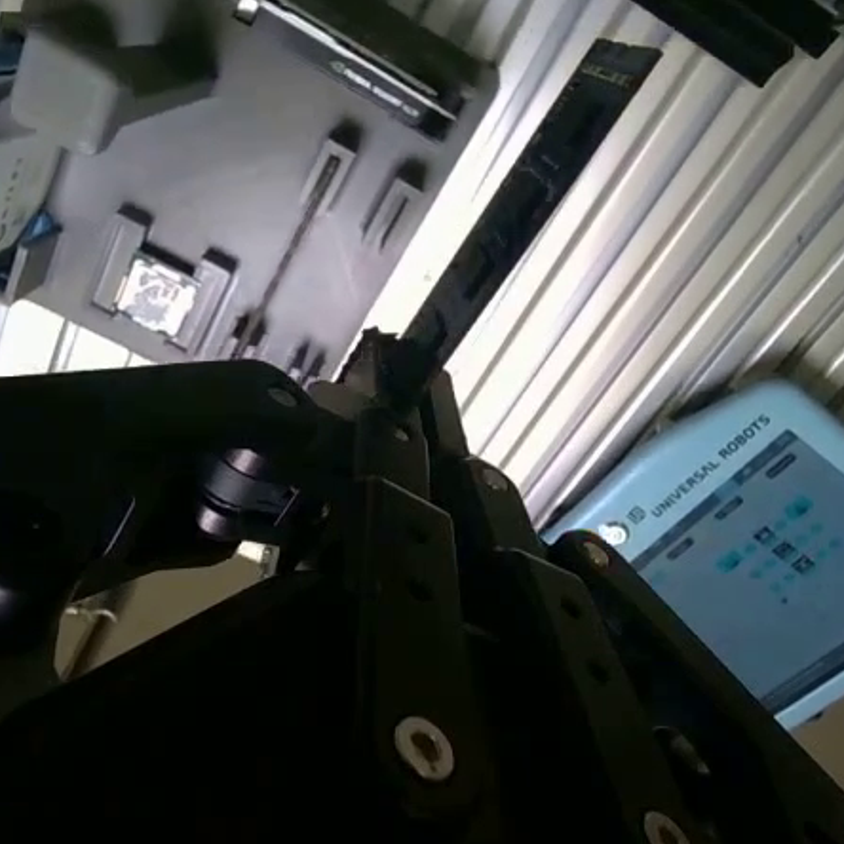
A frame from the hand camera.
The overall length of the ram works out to 0.062 meters.
